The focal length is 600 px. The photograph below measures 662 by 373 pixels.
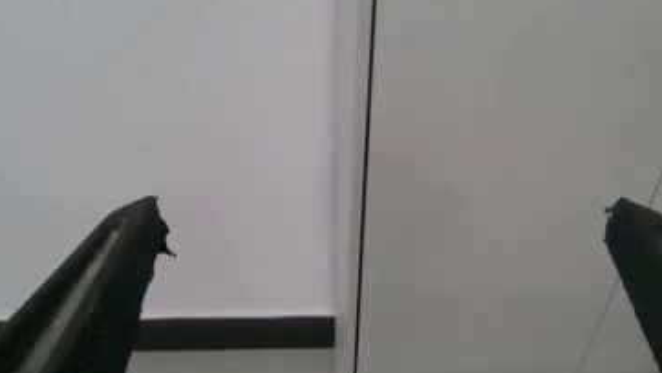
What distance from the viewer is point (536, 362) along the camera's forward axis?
66.9cm

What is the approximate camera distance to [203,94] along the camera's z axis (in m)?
0.778

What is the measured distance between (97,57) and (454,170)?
481 millimetres

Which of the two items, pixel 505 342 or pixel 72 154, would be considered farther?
pixel 72 154

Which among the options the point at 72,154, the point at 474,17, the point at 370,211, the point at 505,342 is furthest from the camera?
the point at 72,154

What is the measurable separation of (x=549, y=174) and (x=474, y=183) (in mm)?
67

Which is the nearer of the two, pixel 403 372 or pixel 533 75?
pixel 533 75

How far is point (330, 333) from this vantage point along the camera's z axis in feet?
3.268

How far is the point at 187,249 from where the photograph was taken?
909 mm

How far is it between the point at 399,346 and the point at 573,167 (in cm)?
26.2

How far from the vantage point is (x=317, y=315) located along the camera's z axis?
0.999 m

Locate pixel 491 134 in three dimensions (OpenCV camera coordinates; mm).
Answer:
(131, -42, 493)

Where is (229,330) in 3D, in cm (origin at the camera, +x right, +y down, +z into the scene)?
(-17.3, 24.3, 98.5)

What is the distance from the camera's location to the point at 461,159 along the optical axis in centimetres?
50.3

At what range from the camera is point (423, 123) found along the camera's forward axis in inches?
18.94

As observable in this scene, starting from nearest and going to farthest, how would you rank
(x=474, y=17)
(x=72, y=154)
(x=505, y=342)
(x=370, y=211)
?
(x=474, y=17)
(x=370, y=211)
(x=505, y=342)
(x=72, y=154)

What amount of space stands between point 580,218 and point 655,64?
150 millimetres

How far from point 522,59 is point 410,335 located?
311 millimetres

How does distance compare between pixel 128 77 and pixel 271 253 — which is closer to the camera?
pixel 128 77

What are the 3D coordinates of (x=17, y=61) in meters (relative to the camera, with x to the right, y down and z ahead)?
(-0.386, -0.153, 0.743)

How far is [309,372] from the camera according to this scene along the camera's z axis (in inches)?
38.48

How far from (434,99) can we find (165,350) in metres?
0.731

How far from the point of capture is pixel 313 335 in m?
1.003
